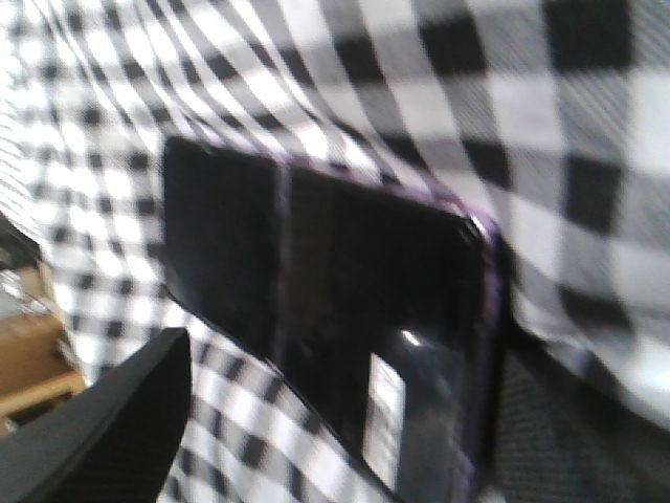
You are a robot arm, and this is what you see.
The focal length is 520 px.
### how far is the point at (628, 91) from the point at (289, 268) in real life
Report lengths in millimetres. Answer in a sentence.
A string stretched from the point at (289, 268) to the point at (628, 91) would measure 104 mm.

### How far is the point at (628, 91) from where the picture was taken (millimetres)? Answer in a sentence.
The z-distance from the camera to the point at (628, 91) is 65 mm.

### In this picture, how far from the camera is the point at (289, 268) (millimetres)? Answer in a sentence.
In this image, the depth of the point at (289, 268) is roughly 152 mm.

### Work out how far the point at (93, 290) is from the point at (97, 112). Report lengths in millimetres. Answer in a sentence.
The segment joining the point at (93, 290) and the point at (97, 112) has a length of 82 mm.

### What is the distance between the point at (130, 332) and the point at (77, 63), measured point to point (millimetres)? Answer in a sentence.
The distance from the point at (130, 332) to the point at (77, 63) is 118 mm.

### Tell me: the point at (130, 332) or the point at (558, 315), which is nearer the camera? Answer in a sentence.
Comparing the point at (130, 332) with the point at (558, 315), the nearer to the camera is the point at (558, 315).

